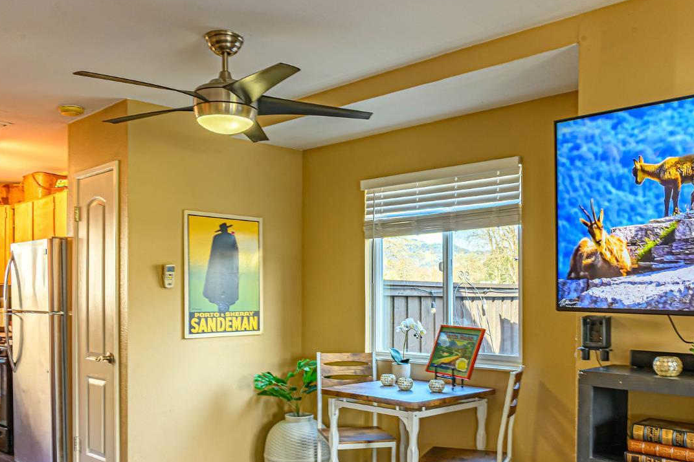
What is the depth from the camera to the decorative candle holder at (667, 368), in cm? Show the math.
Edges: (652, 366), (682, 366)
True span parallel to the image plane ≈ 10.6 cm
Span in the image = 682 - 652 = 30 px
Focal length ≈ 650 px
Depth = focal length · true span / span in the image = 650 · 10.6 / 30 = 229.7 cm
